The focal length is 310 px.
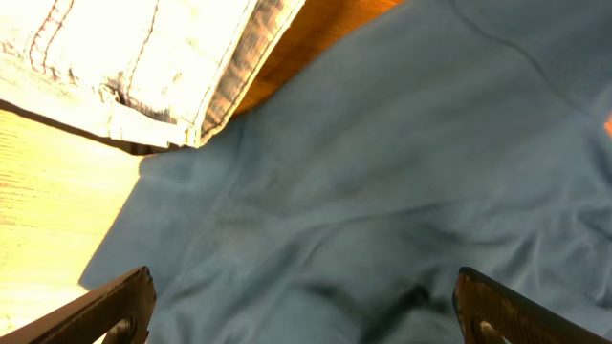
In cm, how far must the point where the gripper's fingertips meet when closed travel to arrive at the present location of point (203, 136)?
10.1

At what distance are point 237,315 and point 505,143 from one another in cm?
29.2

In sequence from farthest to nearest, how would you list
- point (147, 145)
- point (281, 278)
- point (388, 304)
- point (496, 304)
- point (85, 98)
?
point (388, 304)
point (281, 278)
point (147, 145)
point (85, 98)
point (496, 304)

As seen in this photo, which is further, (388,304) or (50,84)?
(388,304)

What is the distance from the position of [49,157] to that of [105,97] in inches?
4.62

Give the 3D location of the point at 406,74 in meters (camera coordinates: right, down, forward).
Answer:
(0.088, -0.086, 0.270)

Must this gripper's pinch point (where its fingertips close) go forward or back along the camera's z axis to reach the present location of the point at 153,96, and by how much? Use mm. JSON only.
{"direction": "forward", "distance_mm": 49}

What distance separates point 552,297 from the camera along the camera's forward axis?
313mm

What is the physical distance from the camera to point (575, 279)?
0.315m

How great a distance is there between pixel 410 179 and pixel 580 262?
209mm

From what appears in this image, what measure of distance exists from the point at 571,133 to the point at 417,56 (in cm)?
17.9

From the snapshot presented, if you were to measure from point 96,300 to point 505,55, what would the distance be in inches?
13.52

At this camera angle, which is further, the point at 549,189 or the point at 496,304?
the point at 549,189

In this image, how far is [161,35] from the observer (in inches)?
5.48

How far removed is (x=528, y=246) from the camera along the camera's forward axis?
0.304 m

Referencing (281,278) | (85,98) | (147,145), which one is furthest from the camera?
(281,278)

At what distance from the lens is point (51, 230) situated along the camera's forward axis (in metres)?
0.226

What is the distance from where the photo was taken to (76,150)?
22.4 centimetres

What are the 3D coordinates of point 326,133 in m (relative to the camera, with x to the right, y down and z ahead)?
(0.017, -0.033, 0.260)

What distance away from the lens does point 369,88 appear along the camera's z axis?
26.4 centimetres

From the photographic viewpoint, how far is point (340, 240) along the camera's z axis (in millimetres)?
271

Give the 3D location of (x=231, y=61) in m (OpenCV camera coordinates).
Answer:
(-0.041, -0.062, 0.172)

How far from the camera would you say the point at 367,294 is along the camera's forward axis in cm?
28.3

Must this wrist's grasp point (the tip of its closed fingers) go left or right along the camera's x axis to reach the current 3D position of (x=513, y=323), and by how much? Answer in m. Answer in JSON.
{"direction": "right", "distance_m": 0.048}

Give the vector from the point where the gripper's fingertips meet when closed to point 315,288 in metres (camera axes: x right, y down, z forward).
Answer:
(0.009, 0.067, 0.176)

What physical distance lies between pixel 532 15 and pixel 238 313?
1.233 feet

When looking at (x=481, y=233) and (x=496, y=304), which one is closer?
(x=496, y=304)
